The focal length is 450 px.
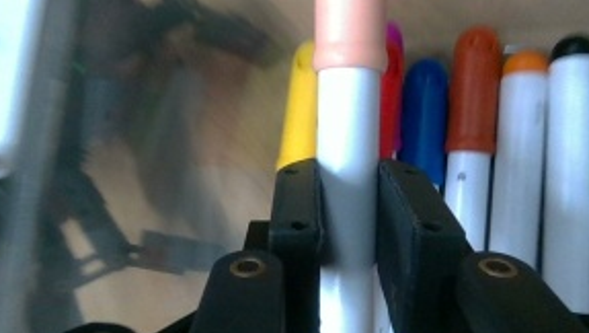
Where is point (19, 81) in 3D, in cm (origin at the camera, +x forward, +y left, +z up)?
(12.6, 7.7, 2.4)

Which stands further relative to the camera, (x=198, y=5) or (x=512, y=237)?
(x=198, y=5)

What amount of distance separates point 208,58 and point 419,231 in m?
0.196

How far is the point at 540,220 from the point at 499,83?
5.2 centimetres

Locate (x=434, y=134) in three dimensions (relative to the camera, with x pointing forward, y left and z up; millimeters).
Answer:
(167, -52, 12)

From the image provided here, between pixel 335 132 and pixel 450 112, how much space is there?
86mm

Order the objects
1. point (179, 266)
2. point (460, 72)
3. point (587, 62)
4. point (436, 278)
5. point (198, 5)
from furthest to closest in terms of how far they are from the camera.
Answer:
1. point (198, 5)
2. point (179, 266)
3. point (460, 72)
4. point (587, 62)
5. point (436, 278)

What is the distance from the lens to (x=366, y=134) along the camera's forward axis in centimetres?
9.8

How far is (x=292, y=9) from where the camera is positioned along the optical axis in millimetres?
220

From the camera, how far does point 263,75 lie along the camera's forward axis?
22.4cm

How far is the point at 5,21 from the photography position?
0.408 feet

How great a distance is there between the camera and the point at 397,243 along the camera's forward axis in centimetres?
7.9

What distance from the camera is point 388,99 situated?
166mm

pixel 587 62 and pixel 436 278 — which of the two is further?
pixel 587 62

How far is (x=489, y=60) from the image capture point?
0.162 meters

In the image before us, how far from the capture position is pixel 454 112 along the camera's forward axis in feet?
0.537

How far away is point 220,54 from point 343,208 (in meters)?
0.167

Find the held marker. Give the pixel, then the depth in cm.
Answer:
(347,190), 9.4 cm
